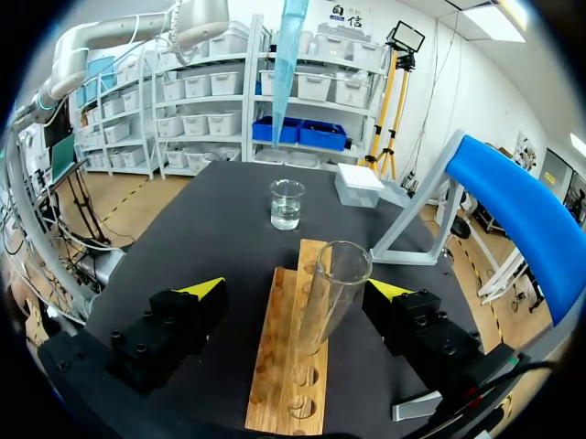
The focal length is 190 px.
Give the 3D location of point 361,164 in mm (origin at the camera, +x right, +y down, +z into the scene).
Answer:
(585, -451, 1657)

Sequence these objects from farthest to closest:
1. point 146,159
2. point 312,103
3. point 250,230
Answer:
point 146,159
point 312,103
point 250,230

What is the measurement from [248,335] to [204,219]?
0.267m

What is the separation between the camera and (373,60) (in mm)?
1172

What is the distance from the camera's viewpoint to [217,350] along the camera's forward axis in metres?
0.183

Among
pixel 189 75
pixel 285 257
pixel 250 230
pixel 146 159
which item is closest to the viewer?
pixel 285 257

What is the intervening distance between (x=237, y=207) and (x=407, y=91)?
2.364 meters

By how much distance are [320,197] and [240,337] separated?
39.1 cm

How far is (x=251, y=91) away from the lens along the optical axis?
1.430 meters

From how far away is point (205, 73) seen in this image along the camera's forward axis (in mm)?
1665

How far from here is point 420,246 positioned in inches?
15.11

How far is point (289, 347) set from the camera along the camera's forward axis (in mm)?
136

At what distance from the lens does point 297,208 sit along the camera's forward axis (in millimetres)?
371

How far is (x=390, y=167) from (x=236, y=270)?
241.2cm

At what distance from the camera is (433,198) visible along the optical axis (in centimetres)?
230.2

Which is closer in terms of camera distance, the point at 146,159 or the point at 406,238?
the point at 406,238

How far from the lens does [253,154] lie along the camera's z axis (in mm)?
1844

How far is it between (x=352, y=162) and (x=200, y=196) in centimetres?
199.8

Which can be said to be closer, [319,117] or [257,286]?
[257,286]

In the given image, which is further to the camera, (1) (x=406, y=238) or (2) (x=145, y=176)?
(2) (x=145, y=176)

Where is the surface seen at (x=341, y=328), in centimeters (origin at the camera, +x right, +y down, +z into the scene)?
(6.2, 16.0, 22.9)

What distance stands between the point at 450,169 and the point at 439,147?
2.632 meters

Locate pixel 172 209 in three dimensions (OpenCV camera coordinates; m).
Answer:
(-0.300, -0.009, 0.398)
